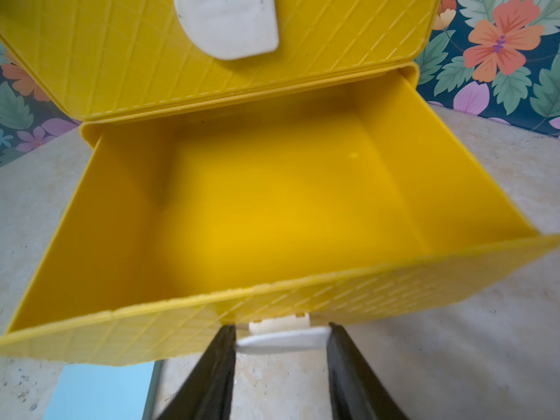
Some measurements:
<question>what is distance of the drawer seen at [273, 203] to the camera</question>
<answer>roughly 16.3 centimetres</answer>
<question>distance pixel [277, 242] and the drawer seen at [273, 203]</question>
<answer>roughly 2.8 centimetres</answer>
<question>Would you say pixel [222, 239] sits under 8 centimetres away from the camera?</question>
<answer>nope</answer>
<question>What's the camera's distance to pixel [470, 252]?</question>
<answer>roughly 7.0 centimetres</answer>
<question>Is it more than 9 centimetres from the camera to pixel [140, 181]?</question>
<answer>yep</answer>
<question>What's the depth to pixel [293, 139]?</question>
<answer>roughly 19.2 centimetres</answer>
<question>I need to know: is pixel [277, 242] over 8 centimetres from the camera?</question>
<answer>yep</answer>
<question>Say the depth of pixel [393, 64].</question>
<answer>roughly 12.3 centimetres</answer>
